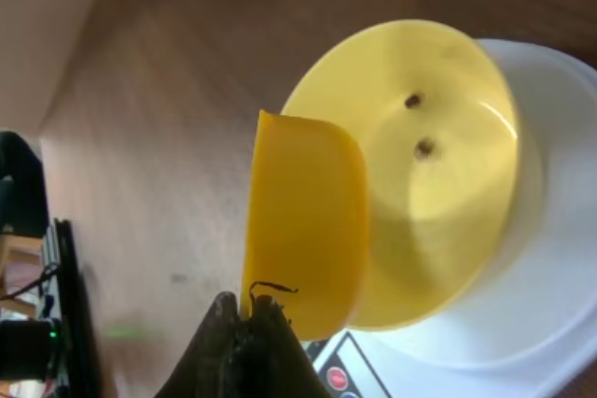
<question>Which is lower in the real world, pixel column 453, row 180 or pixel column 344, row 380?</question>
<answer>Pixel column 344, row 380.</answer>
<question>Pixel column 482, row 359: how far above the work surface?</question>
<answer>0.036 m.</answer>
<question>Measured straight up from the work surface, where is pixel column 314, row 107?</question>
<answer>0.078 m.</answer>
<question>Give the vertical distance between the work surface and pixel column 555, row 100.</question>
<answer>0.043 m.</answer>
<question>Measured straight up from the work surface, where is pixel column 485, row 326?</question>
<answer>0.039 m.</answer>
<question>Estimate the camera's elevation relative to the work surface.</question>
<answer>0.230 m.</answer>
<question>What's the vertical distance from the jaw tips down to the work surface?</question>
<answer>0.166 m.</answer>
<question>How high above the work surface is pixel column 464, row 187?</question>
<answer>0.043 m.</answer>
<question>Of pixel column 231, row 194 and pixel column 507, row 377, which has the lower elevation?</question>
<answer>Pixel column 231, row 194.</answer>
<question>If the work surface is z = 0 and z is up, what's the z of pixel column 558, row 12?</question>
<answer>0.000 m.</answer>
